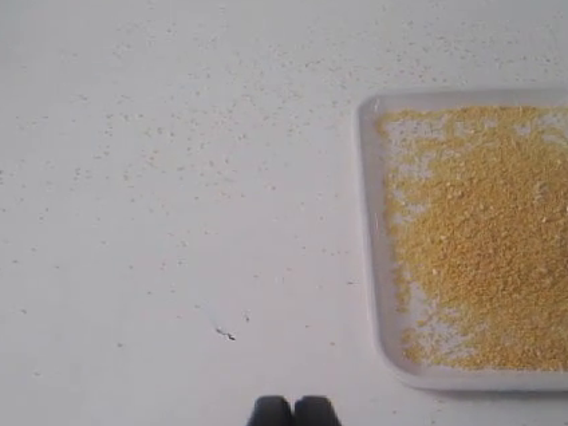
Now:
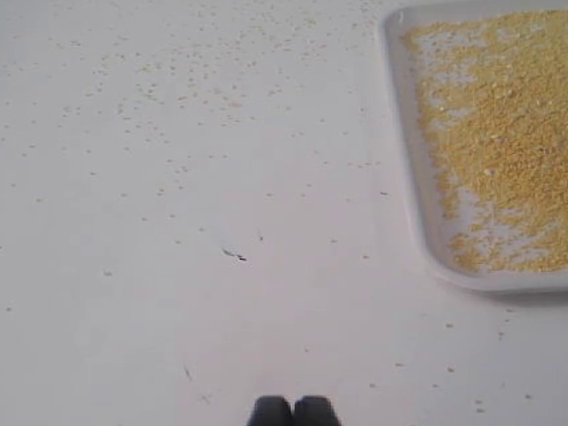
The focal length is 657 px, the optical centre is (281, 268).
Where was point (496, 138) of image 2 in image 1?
[444, 239]
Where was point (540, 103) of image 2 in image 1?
[483, 207]
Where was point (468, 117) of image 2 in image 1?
[423, 214]
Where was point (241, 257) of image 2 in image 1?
[231, 337]
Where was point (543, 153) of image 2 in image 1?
[480, 258]
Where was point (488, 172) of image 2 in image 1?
[435, 271]
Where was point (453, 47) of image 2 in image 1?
[417, 139]
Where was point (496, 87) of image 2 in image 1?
[449, 186]
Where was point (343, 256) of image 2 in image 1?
[314, 342]
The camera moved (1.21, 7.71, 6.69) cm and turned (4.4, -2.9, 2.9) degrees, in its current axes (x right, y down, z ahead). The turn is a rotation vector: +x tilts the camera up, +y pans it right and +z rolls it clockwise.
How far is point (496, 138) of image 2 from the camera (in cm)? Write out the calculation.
Same point in image 1: (444, 239)
Lens distortion: small
Without the rotation = (444, 239) rotated by (-4.4, 2.9, -2.9) degrees = (479, 280)
Shift in y = 280 - 138 = 142 px
Pixels from centre = 280 - 268 = 12 px
Depth = (focal length * move down - pixels from centre * move ahead) / shift = (657 * 7.71 - 12 * 6.69) / 142 = (5065.47 - 80.28) / 142 = 4985.19 / 142 = 35.1 cm
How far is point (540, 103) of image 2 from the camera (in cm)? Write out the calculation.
Same point in image 1: (483, 207)
Lens distortion: small
Without the rotation = (483, 207) rotated by (-4.4, 2.9, -2.9) degrees = (517, 246)
Shift in y = 246 - 103 = 143 px
Pixels from centre = 246 - 268 = -22 px
Depth = (focal length * move down - pixels from centre * move ahead) / shift = (657 * 7.71 - (-22) * 6.69) / 143 = (5065.47 - (-147.18)) / 143 = 5212.65 / 143 = 36.5 cm
